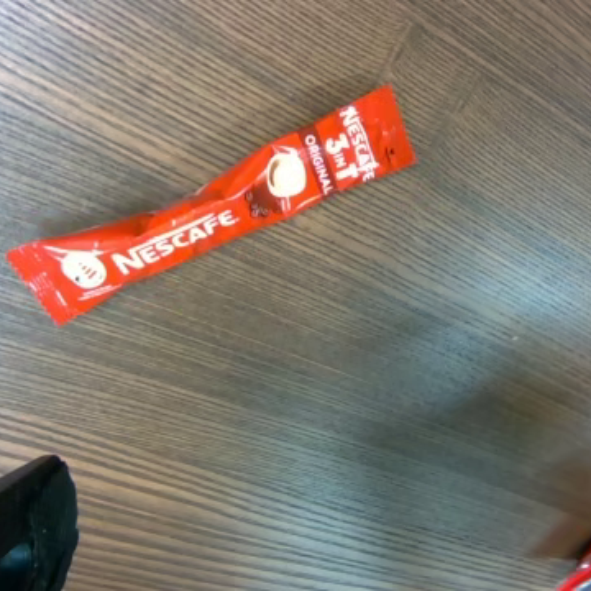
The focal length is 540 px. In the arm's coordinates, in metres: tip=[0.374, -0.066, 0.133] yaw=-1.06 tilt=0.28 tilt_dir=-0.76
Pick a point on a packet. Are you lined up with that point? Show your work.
Packet: at (352, 148)
Going straight down, the gripper lands at: (248, 256)
Offset right in the picture: about 0.041 m
Offset up in the picture: about 0.044 m
Picture right, in the arm's axes = (cos(yaw), sin(yaw)) = (cos(-1.06), sin(-1.06)) = (0.489, -0.872)
Picture up, in the arm's axes = (-sin(yaw), cos(yaw)) = (0.872, 0.489)
Move = offset right * picture right + offset up * picture up = 0.041 * (0.489, -0.872) + 0.044 * (0.872, 0.489) = (0.058, -0.014) m
Goal = tip + move = (0.374, -0.066) + (0.058, -0.014) = (0.432, -0.080) m
Length of the move = sqrt(0.058^2 + (-0.014)^2) = 0.060 m
Lined up (within 0.02 m)? 0.060 >= 0.02, so no
